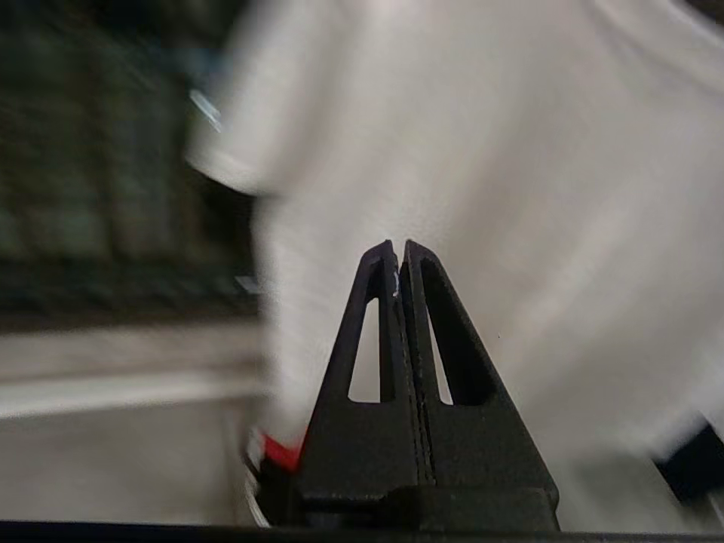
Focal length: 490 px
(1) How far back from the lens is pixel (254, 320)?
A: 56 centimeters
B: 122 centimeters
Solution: B
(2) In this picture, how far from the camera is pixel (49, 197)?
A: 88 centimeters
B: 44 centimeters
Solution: A
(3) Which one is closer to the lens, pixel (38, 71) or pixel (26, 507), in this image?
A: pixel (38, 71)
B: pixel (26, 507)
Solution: A
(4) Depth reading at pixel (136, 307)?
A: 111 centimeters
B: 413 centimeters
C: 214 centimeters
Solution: A
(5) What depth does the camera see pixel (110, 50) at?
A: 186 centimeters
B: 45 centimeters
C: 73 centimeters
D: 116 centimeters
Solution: C
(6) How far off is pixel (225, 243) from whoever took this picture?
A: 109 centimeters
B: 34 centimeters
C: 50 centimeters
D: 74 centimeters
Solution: A
